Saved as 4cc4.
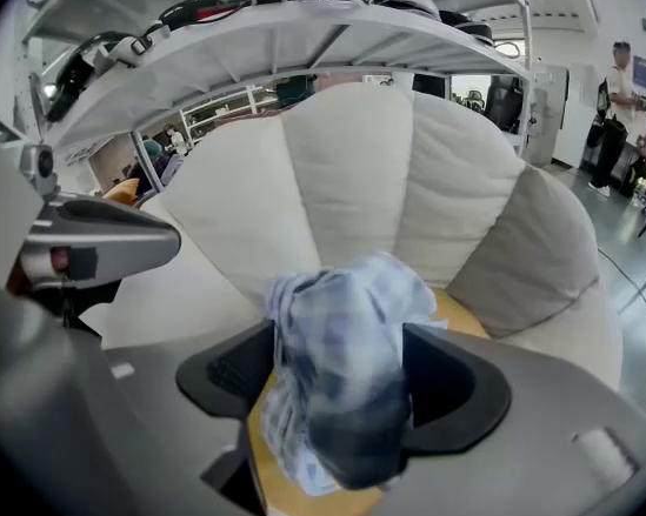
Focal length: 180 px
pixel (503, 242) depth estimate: 0.208 m
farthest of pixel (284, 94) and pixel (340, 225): pixel (284, 94)
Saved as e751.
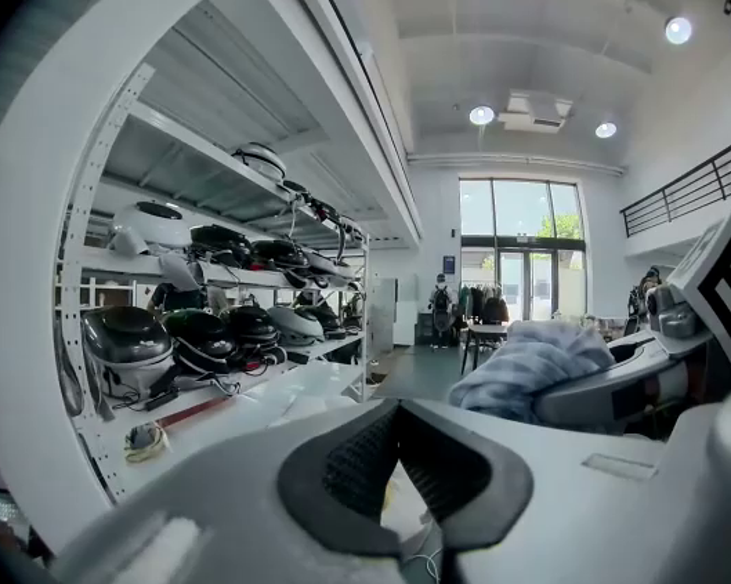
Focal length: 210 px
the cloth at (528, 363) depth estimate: 0.108 m
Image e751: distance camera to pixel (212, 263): 0.677 m
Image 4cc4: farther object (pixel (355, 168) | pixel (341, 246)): pixel (341, 246)
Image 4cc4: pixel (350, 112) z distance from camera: 0.231 m
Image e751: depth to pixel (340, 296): 5.727 m
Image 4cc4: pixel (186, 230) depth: 0.245 m
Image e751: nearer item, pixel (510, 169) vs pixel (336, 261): pixel (336, 261)
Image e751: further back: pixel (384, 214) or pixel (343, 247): pixel (384, 214)
